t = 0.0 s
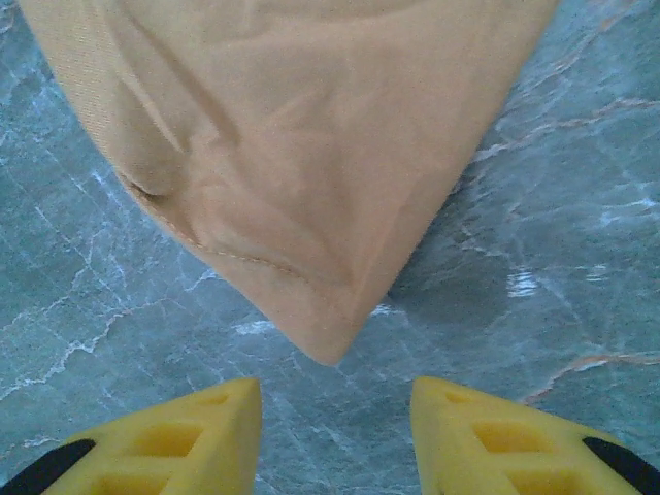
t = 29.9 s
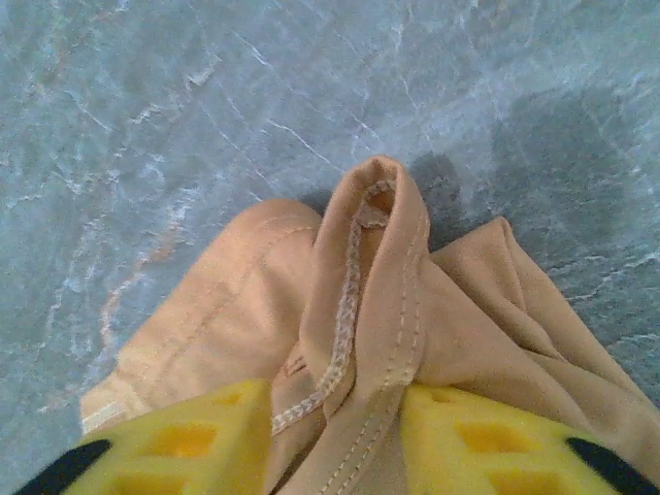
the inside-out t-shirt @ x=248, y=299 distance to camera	11.2 cm.
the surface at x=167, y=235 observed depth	15.3 cm.
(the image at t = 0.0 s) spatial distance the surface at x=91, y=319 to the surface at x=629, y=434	17.3 cm.
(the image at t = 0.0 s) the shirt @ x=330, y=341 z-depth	11.7 cm.
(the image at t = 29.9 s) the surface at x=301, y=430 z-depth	9.9 cm.
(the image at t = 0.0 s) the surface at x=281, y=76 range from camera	9.7 cm.
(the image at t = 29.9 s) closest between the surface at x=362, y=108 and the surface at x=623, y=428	The surface at x=623, y=428.
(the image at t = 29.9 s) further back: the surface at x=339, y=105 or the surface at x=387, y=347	The surface at x=339, y=105.
